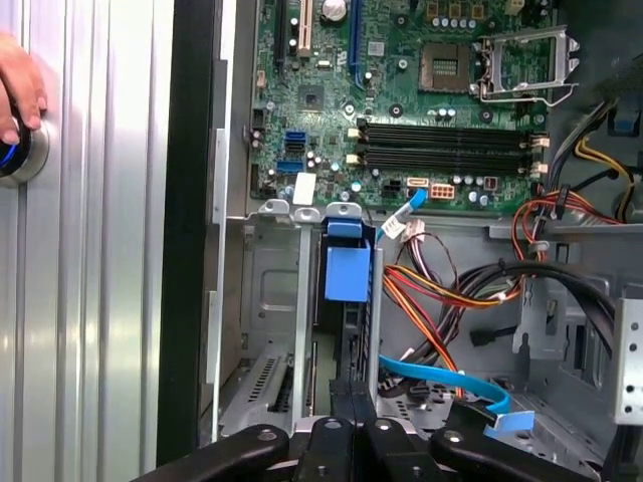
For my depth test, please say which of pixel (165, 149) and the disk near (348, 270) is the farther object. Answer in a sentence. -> Of pixel (165, 149) and the disk near (348, 270), the one sitting further away is pixel (165, 149).
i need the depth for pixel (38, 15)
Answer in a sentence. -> Seen from the camera, pixel (38, 15) lies at a depth of 35.3 centimetres.
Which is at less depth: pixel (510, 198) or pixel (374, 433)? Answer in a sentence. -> Looking at pixel (510, 198) and pixel (374, 433), what sits nearer the lens is pixel (374, 433).
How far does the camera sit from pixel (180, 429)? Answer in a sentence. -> In camera coordinates, pixel (180, 429) has a depth of 18.2 centimetres.
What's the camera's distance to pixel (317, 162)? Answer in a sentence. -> Seen from the camera, pixel (317, 162) lies at a depth of 32.1 centimetres.
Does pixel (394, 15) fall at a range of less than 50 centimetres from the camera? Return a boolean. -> true
